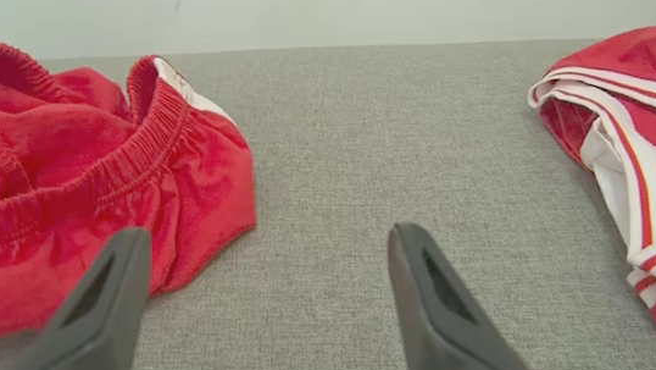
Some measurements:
Query: Can you see whether the point at column 573, row 158 or the point at column 43, row 353 is farther from the camera?
Result: the point at column 573, row 158
Query: does the point at column 56, row 120 exceed 0.3m in distance from the camera
Result: no
Query: Which one is more in the foreground, the point at column 591, row 193 or the point at column 277, row 363?
Result: the point at column 277, row 363
Query: camera to the point at column 327, row 132 distance pls
Result: 0.340m
